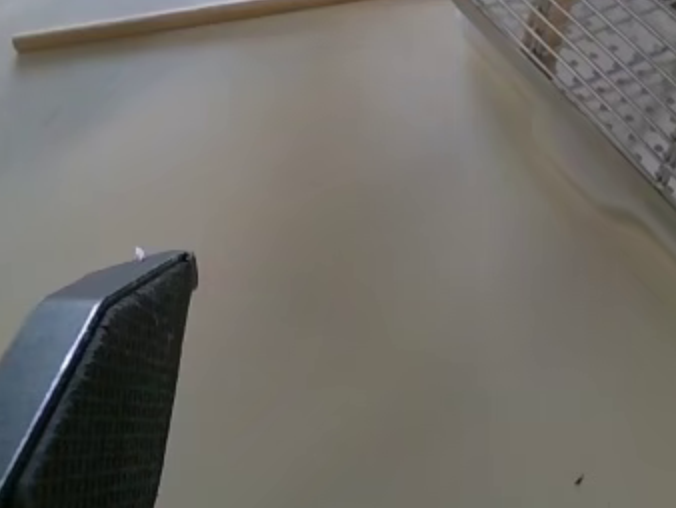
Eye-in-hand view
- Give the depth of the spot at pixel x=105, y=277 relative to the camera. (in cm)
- 8.8 centimeters
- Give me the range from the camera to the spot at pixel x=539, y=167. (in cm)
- 30.0 centimeters
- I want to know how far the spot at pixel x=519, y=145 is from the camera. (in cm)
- 30.8 centimeters
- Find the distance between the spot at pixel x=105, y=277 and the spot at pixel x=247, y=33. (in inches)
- 11.5 inches
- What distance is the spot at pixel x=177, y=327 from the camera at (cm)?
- 9.8 centimeters
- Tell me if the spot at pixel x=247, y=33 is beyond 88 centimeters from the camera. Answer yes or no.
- no
